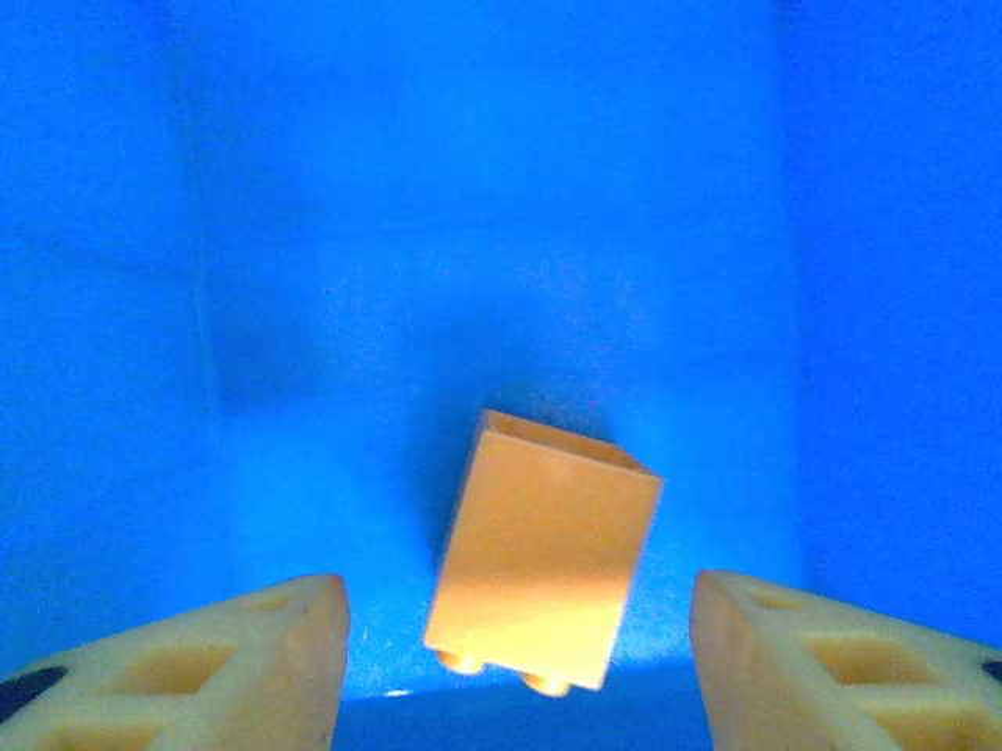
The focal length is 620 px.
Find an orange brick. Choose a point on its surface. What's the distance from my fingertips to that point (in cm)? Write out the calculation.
Where the fingertips would meet: pixel (517, 607), depth: about 9.3 cm
Orange brick: pixel (544, 560), depth: about 10.3 cm
Forward = object depth - fingertip depth = 10.3 - 9.3 = 1.0 cm
Right of the fingertips: about 0.5 cm
Down from the fingertips: about -0.4 cm
Total distance = sqrt(forward^2 + right^2 + down^2) = sqrt(1.0^2 + 0.5^2 + (-0.4)^2) = 1.2 cm
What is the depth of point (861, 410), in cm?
11.5
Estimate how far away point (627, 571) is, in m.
0.10
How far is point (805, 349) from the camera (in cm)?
13.2
